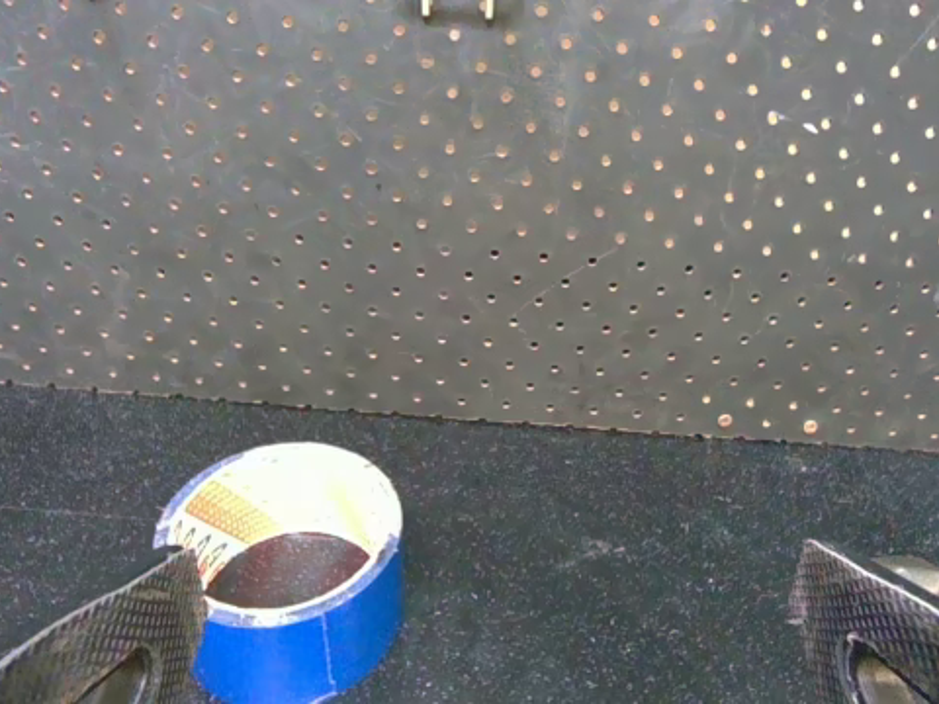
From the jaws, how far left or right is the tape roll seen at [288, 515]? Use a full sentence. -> I need to move sideways to line up with the tape roll seen at [288, 515], and the move is 3.9 inches to the left.
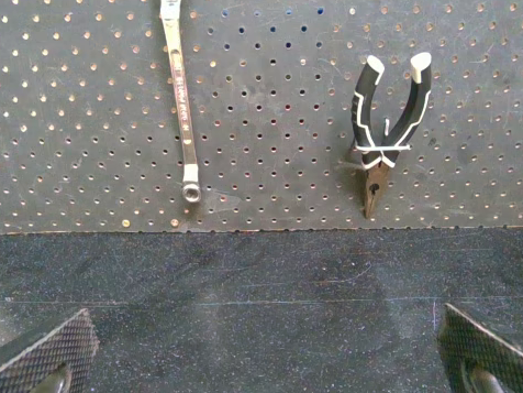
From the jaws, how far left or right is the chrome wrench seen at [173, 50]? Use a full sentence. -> I need to move sideways to line up with the chrome wrench seen at [173, 50], and the move is 3.2 inches to the left.
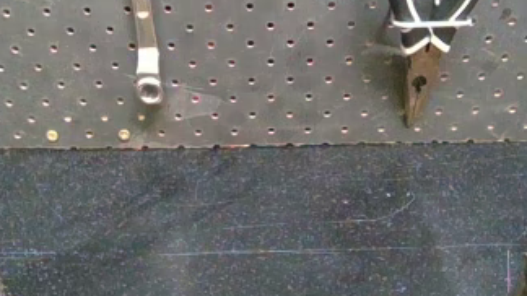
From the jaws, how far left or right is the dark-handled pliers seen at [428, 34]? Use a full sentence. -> I need to move sideways to line up with the dark-handled pliers seen at [428, 34], and the move is 3.6 inches to the right.
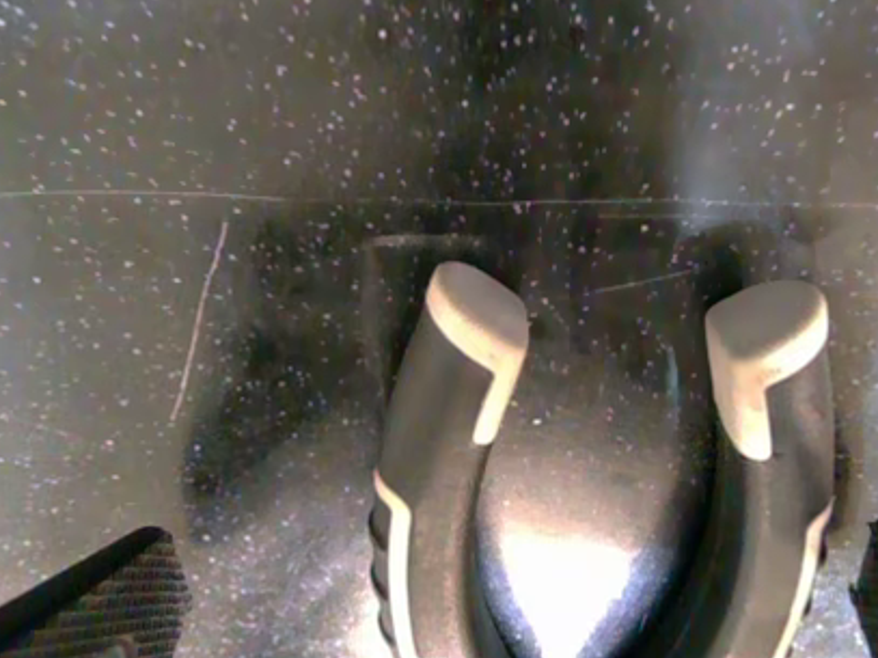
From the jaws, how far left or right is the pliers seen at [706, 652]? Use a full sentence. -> I need to move sideways to line up with the pliers seen at [706, 652], and the move is 1.1 inches to the right.
